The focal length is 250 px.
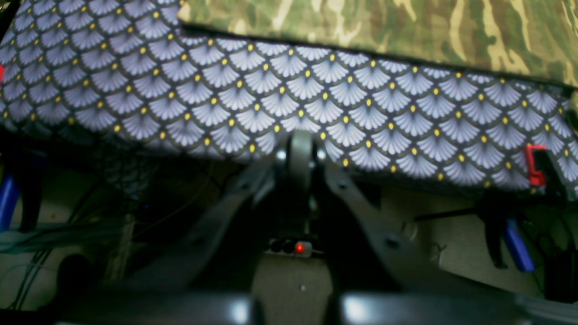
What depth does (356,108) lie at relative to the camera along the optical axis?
0.707ft

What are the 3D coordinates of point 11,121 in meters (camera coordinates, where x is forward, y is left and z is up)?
(0.214, 0.252, 0.039)

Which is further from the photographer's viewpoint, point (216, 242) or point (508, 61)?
point (508, 61)

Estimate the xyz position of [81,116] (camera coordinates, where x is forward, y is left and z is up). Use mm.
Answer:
(211, 185, 42)

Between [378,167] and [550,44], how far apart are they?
0.692 feet

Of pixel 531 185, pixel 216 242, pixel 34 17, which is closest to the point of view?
pixel 216 242

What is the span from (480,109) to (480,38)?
7.3 centimetres

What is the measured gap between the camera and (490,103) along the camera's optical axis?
216 mm

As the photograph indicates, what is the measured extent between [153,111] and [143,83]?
31 millimetres

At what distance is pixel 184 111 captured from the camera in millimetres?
214

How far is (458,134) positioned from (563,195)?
0.303 ft

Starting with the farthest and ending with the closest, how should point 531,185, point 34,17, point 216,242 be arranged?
1. point 34,17
2. point 531,185
3. point 216,242

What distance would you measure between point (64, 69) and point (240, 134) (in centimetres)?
18.0

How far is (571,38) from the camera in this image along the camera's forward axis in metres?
0.23

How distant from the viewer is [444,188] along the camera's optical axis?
213 mm

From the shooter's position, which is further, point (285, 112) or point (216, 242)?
point (285, 112)

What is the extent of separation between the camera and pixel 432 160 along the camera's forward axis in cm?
20.4

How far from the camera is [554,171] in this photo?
19.3 centimetres

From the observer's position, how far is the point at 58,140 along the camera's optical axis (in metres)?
0.22

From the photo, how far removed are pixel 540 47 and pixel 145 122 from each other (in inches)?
14.53

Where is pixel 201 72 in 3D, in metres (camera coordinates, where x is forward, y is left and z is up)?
(0.224, 0.085, 0.085)

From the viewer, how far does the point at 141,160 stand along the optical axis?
447 mm
